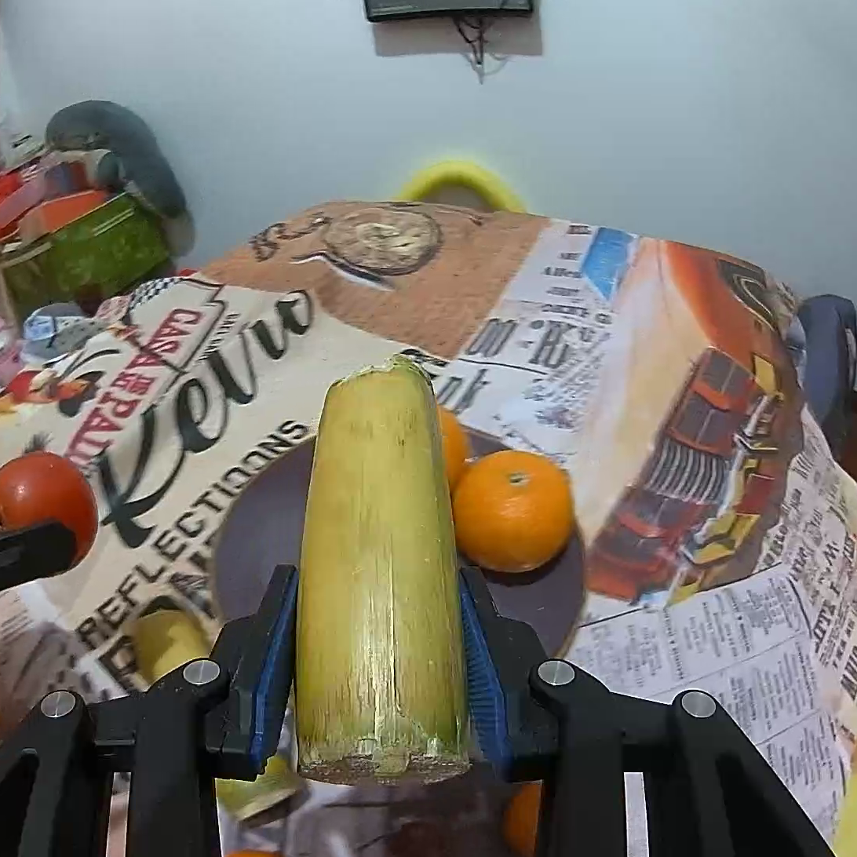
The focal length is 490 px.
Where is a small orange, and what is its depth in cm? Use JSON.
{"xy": [511, 505], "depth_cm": 22.2}
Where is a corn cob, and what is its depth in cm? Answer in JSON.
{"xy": [380, 668], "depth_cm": 8.4}
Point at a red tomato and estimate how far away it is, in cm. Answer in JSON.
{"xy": [35, 486], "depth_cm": 14.2}
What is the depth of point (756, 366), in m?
0.32
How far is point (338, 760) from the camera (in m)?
0.08
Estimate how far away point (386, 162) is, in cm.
112.6
